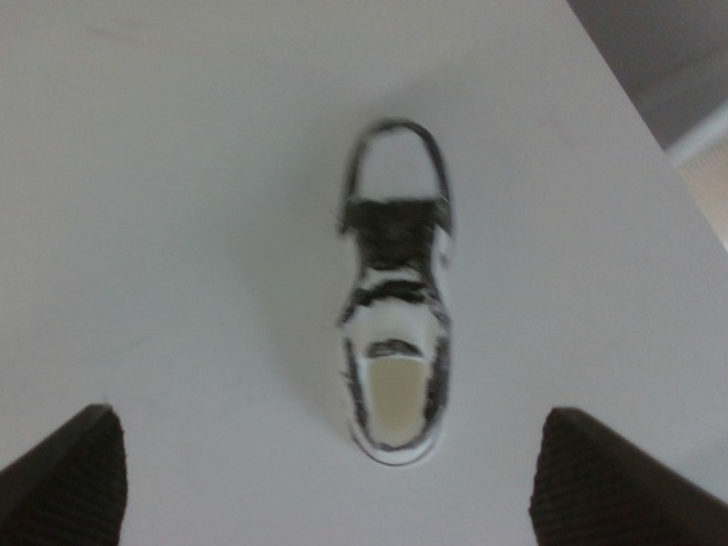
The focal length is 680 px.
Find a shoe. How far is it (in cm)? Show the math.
Position in the image: (398, 225)
Edges: (395, 120), (395, 464)
Span in the image = 464 - 120 = 344 px
Real span ~ 15.7 cm
Depth = focal length * real span / span in the image = 680 * 15.7 / 344 = 31.0 cm
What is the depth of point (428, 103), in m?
0.36
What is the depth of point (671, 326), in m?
0.32
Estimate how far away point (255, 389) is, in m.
0.35
